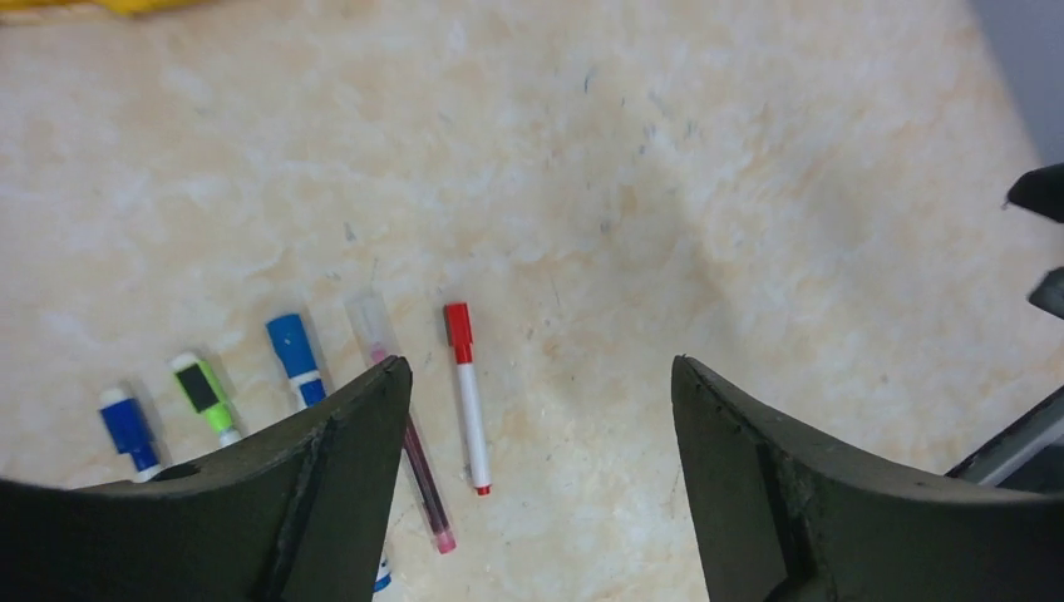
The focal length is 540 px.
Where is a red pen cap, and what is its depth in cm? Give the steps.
Position in the image: (456, 312)
Opposite edges: (454, 304), (465, 362)
Span in pixels = √((465 - 454)² + (362 - 304)²) = 59 px
Real span ≈ 3.2 cm
Depth = focal length · real span / span in pixels = 540 · 3.2 / 59 = 29.3 cm
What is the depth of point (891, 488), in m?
0.07
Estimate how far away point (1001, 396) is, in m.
0.44
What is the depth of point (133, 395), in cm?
25.4
